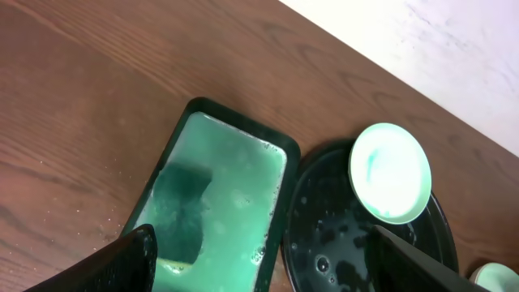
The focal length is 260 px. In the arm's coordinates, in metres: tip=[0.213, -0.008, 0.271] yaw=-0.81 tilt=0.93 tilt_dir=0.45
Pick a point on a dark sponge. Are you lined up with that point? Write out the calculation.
Dark sponge: pixel (182, 207)
Going straight down, the gripper lands at: (175, 254)
Error right in the image ≈ 0.002 m
Error up in the image ≈ 0.059 m
Image right, in the arm's axes = (cos(yaw), sin(yaw)) = (cos(-0.81), sin(-0.81)) = (0.689, -0.724)
Image up, in the arm's axes = (-sin(yaw), cos(yaw)) = (0.724, 0.689)
Move = error right × image right + error up × image up = 0.002 × (0.689, -0.724) + 0.059 × (0.724, 0.689) = (0.044, 0.039) m
Target = tip + move = (0.213, -0.008) + (0.044, 0.039) = (0.257, 0.031) m
Distance to move = √(0.044² + 0.039²) = 0.059 m
Lined up (within 0.02 m)? 0.059 ≥ 0.02, so no
